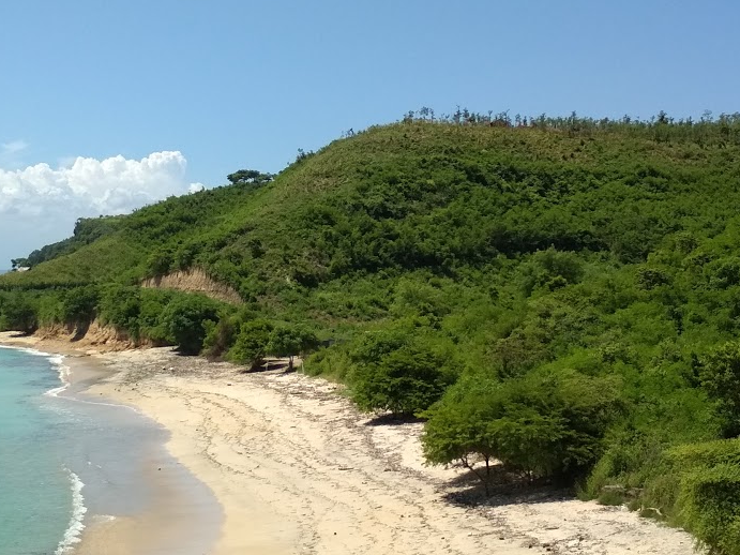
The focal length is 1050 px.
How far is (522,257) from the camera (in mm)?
67148

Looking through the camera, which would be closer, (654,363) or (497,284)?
(654,363)

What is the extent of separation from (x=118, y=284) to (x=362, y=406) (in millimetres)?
48681

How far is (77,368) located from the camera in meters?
60.4

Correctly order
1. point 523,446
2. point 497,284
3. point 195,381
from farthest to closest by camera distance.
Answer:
1. point 497,284
2. point 195,381
3. point 523,446

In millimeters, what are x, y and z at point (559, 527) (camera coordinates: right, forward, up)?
(3376, 19338, -4479)

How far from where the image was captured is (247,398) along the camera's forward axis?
41.8 metres

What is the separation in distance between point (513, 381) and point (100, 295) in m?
56.4

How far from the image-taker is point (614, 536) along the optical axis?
18355mm

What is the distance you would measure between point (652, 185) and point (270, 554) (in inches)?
2480

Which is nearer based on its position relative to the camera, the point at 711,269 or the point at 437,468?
the point at 437,468

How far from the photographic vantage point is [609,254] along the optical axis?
65539 mm

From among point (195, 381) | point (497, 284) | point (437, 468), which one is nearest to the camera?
point (437, 468)

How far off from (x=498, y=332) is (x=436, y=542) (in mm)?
16534

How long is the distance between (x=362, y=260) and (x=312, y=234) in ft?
15.4

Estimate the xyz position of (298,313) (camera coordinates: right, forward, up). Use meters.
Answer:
(-4.14, 59.71, -2.03)

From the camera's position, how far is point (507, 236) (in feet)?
226

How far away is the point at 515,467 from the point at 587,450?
195 centimetres

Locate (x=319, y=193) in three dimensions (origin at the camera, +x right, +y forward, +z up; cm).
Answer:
(-385, 7843, 632)

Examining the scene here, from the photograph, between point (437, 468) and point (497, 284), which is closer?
point (437, 468)

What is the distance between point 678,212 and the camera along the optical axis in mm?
70330

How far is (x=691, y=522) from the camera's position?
50.2 ft

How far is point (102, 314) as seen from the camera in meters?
72.5
